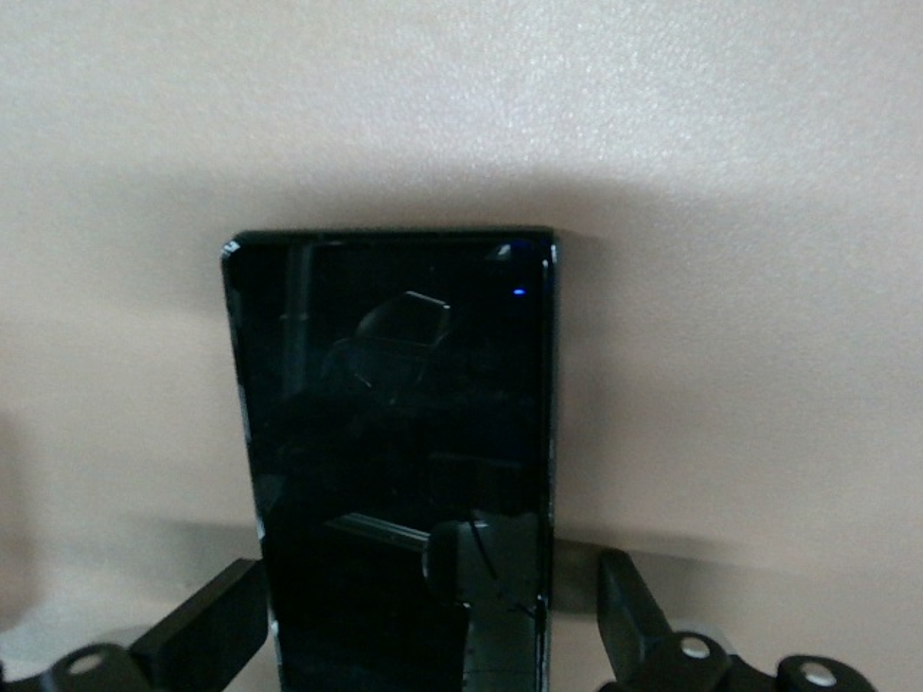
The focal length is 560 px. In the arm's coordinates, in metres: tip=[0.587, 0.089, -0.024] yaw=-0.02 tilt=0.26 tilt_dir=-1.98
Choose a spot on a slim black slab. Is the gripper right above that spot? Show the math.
Slim black slab: pixel (388, 446)
Where the gripper would land: (430, 563)
Offset right in the picture ≈ -0.004 m
Offset up in the picture ≈ 0.053 m
Picture right, in the arm's axes = (cos(yaw), sin(yaw)) = (cos(-0.02), sin(-0.02)) = (1.000, -0.020)
Picture up, in the arm's axes = (-sin(yaw), cos(yaw)) = (0.020, 1.000)
Move = offset right * picture right + offset up * picture up = -0.004 * (1.000, -0.020) + 0.053 * (0.020, 1.000) = (-0.003, 0.053) m
New position = tip + move = (0.587, 0.089) + (-0.003, 0.053) = (0.584, 0.142) m
Distance to move = sqrt((-0.003)^2 + 0.053^2) = 0.053 m
Lined up (within 0.02 m)? 0.053 >= 0.02, so no
